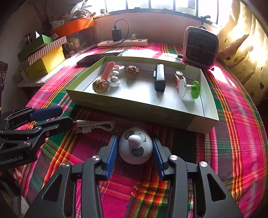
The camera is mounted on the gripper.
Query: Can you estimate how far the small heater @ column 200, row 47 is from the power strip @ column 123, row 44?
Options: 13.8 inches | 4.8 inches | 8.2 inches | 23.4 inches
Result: 13.8 inches
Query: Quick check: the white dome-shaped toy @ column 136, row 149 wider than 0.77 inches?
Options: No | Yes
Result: Yes
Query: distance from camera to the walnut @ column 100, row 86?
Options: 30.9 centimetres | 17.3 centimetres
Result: 17.3 centimetres
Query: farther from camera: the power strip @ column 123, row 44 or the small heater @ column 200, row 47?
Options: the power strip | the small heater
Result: the power strip
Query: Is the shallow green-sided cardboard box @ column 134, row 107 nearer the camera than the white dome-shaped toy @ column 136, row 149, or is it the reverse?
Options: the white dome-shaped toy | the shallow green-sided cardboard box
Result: the white dome-shaped toy
